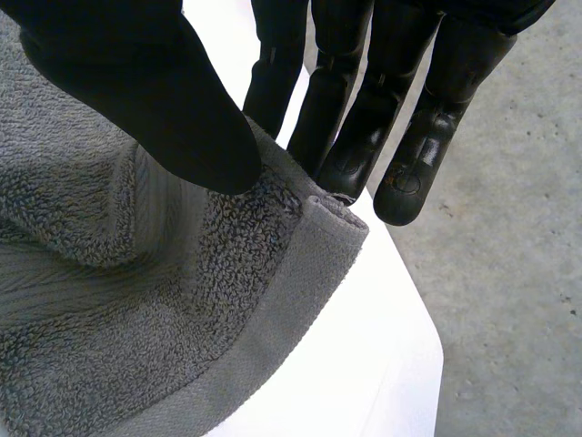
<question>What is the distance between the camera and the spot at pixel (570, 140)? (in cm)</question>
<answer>approx. 51.7 centimeters</answer>
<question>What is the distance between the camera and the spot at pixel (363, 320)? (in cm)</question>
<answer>approx. 42.0 centimeters</answer>
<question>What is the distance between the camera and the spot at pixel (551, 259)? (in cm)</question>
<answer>approx. 56.0 centimeters</answer>
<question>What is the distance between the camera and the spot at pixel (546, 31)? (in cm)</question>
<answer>approx. 50.2 centimeters</answer>
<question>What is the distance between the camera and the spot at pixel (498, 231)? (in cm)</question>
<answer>approx. 58.5 centimeters</answer>
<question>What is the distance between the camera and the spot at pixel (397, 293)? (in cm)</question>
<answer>approx. 55.2 centimeters</answer>
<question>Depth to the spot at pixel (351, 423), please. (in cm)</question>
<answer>approx. 32.7 centimeters</answer>
